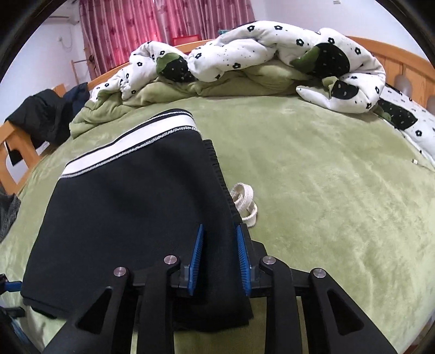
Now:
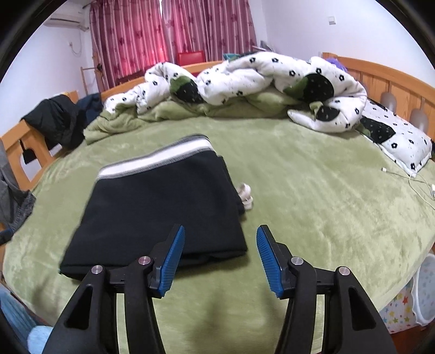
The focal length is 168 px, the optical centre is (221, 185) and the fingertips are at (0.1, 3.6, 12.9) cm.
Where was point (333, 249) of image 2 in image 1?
[375, 289]
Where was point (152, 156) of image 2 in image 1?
[116, 142]
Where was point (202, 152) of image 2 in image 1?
[178, 131]
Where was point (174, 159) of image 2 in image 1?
[141, 144]
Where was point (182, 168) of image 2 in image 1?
[151, 156]
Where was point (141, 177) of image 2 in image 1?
[102, 174]
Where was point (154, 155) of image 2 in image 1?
[118, 141]
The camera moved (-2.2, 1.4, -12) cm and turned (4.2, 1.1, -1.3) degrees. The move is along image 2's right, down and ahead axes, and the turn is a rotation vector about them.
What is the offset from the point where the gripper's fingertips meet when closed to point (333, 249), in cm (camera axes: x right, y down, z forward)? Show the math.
Same point in image 1: (375, 289)
Lens distortion: too large to triangulate
Depth ~ 19.9 cm
Right of the camera ~ 17.1 cm
Down from the camera ~ 9.8 cm
From the fingertips = (right, down, depth) - fingertips = (17.1, 9.8, 19.9) - (0.1, 3.6, 12.9) = (17.0, 6.2, 7.0) cm
If I closed now, would that point be between the fingertips? no
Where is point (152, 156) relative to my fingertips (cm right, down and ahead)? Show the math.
Same point in image 1: (116, 142)
Lens distortion: too large to triangulate
Depth ~ 32.8 cm
Right of the camera ~ -14.3 cm
Down from the camera ~ -6.1 cm
From the fingertips = (right, down, depth) - fingertips = (-14.3, -6.1, 32.8) - (0.1, 3.6, 12.9) = (-14.4, -9.7, 19.9) cm
If I closed now, would that point be between the fingertips? no
